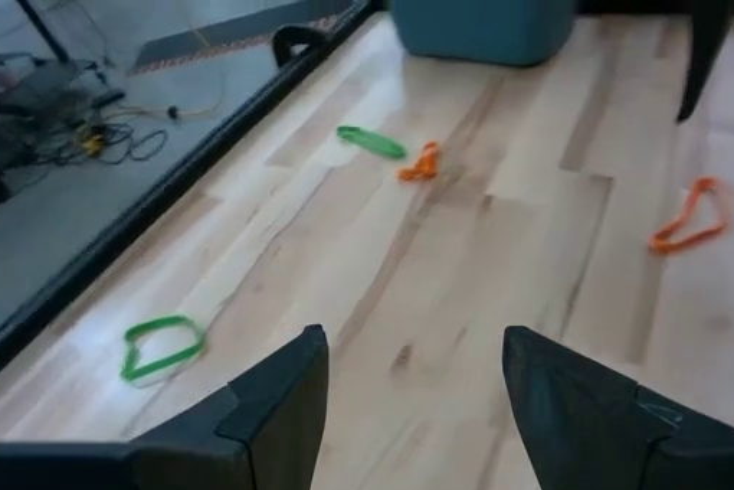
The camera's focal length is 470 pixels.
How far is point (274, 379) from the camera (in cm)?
7.7
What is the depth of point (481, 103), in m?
0.453
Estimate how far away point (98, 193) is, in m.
2.059
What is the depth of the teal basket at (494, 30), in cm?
49.2
